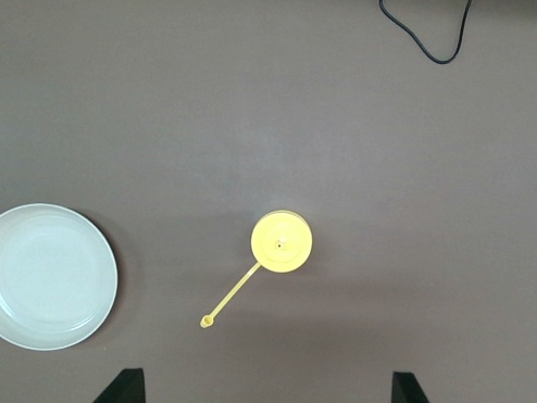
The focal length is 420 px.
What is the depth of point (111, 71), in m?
0.57
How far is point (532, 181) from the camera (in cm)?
59.2
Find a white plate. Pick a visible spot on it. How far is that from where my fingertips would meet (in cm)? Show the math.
Where the fingertips would meet: pixel (271, 381), depth: about 16.4 cm
White plate: pixel (41, 275), depth: about 57.4 cm
Ahead = object depth - fingertip depth = 57.4 - 16.4 = 41.0 cm
Right of the fingertips: about -34.4 cm
Down from the fingertips: about 0.4 cm
Straight-line distance = sqrt(ahead^2 + right^2 + down^2) = sqrt(41.0^2 + (-34.4)^2 + 0.4^2) = 53.5 cm
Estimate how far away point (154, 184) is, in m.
0.58
